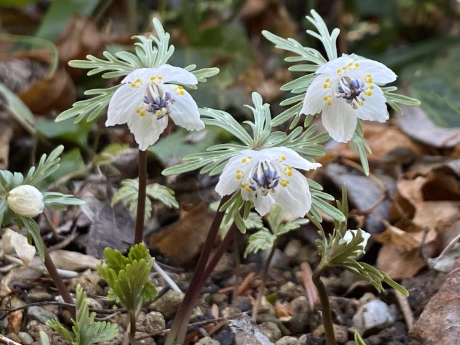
### Next, the distance between the white flower at (269, 179) and pixel (187, 164). Reply in plain English.
From the white flower at (269, 179) to pixel (187, 164) it is 1.8 centimetres.

### Next, the distance between the green leaf at (129, 276) and the stone at (373, 316). Reply in plain English.
From the green leaf at (129, 276) to the stone at (373, 316) it is 6.5 centimetres.

### Next, the distance between the gray-green foliage at (256, 141) and pixel (282, 252). Reply in plain English.
From the gray-green foliage at (256, 141) to pixel (282, 252) it is 7.2 centimetres.

### Next, the distance between pixel (153, 132) and pixel (421, 244). Reply in plain English.
From pixel (153, 132) to pixel (421, 244) it is 8.5 centimetres.

